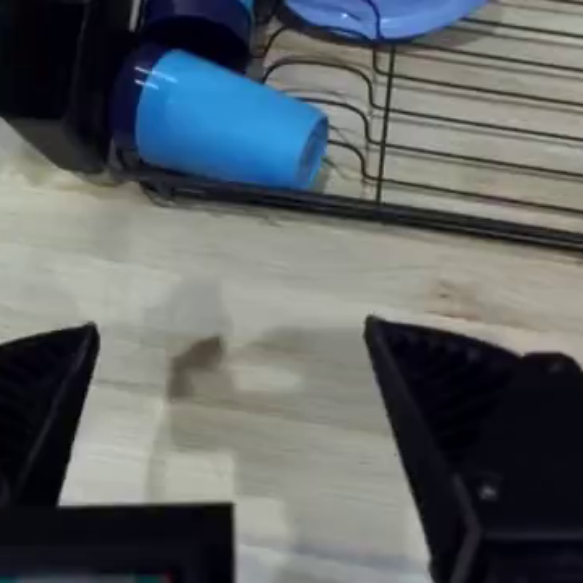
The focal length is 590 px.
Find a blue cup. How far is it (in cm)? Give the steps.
Location: (211, 127)
Edge pixels: (114, 90), (322, 159)
Size in the image = sqrt((322 - 114)**2 + (159 - 90)**2) = 219 px
Physical size ~ 13.3 cm
Depth = focal length * physical size / size in the image = 590 * 13.3 / 219 = 35.8 cm
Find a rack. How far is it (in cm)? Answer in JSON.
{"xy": [517, 122], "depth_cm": 45.1}
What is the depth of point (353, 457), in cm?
41.7
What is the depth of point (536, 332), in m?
0.429
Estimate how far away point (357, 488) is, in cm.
41.4
